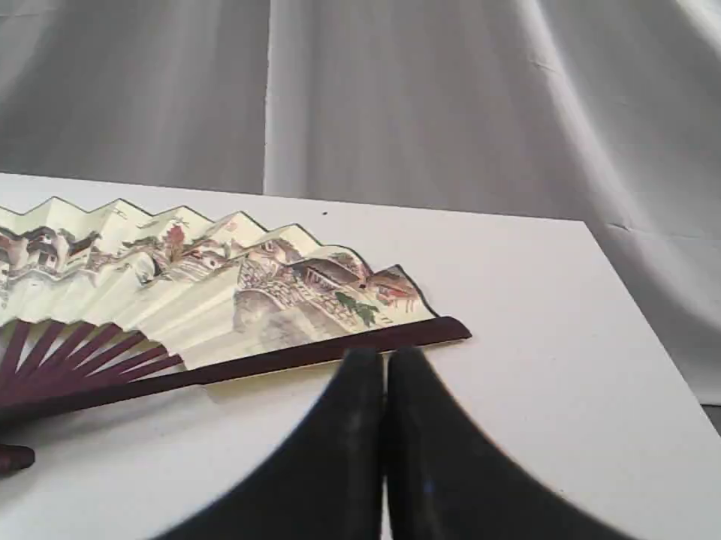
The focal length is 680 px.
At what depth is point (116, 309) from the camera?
18.95 inches

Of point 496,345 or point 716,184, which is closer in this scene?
point 496,345

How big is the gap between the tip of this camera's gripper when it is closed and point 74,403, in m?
0.308

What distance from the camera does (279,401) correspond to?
0.426 meters

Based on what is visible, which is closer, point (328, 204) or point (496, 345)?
point (496, 345)

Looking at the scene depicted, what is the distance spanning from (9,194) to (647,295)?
1.313 metres

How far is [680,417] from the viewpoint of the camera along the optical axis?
17.28 inches

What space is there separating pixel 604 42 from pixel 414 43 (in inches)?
14.89

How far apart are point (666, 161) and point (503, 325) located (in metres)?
1.091

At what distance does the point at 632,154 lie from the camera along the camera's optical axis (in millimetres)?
1412

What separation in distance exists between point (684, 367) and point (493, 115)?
768mm

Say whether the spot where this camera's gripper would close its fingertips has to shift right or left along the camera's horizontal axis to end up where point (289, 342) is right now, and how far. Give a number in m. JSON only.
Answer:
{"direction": "left", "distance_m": 0.052}

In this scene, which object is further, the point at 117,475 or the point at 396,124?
the point at 396,124

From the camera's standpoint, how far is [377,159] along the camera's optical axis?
1.427 meters

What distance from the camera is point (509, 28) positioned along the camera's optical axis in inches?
51.36

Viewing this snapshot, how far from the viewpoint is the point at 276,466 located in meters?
0.078

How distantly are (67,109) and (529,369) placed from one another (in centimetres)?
127.0

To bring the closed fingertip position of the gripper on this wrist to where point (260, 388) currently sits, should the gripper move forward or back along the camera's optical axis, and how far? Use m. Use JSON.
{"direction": "forward", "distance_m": 0.312}

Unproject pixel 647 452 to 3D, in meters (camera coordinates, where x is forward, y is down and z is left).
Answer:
(0.410, 0.109, -0.171)

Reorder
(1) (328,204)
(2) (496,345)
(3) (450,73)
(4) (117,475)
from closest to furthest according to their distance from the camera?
1. (4) (117,475)
2. (2) (496,345)
3. (1) (328,204)
4. (3) (450,73)

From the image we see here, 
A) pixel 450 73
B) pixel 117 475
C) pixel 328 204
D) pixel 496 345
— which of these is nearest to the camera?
pixel 117 475

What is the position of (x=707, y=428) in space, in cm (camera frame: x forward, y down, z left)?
(43.4, 10.0, -22.0)

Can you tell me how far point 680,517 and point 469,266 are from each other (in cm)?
26.6

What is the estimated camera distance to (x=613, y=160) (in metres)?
1.411

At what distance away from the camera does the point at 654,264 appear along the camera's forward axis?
4.882 feet

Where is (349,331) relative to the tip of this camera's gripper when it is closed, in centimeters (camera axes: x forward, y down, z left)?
(35.7, 2.0, 1.2)

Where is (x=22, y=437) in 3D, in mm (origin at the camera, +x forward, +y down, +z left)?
(387, 91, 184)
